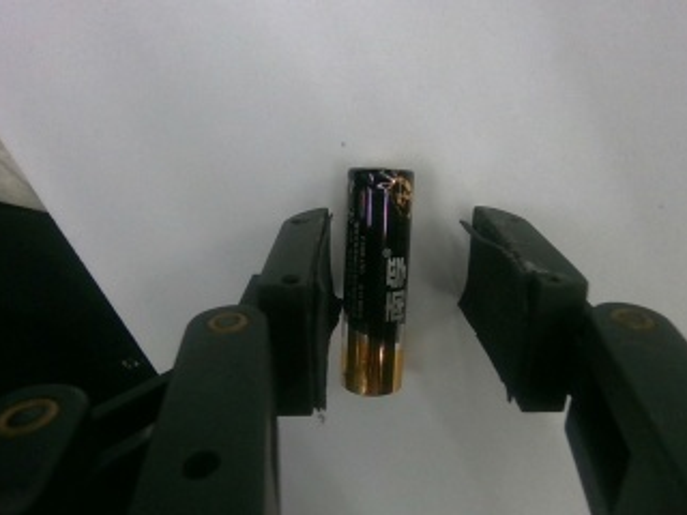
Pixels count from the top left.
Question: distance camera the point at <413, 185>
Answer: About 9.8 centimeters.

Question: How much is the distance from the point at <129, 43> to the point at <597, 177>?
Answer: About 11.0 centimeters.

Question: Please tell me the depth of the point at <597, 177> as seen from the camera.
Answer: About 10.3 centimeters.

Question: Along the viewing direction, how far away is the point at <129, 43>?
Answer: About 10.6 centimeters.

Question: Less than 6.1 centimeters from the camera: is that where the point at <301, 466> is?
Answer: No.

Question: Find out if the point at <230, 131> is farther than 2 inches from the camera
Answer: Yes.

